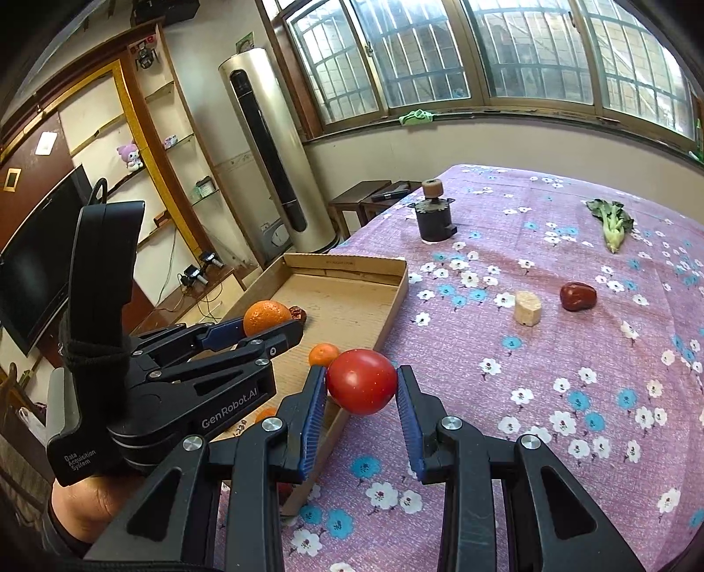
* **the surface at x=349, y=260 vs the surface at x=528, y=110 farther:** The surface at x=528, y=110
* **the surface at x=351, y=179 distance from lens:** 1846 millimeters
* **depth reading for the surface at x=207, y=112:** 1389 millimeters
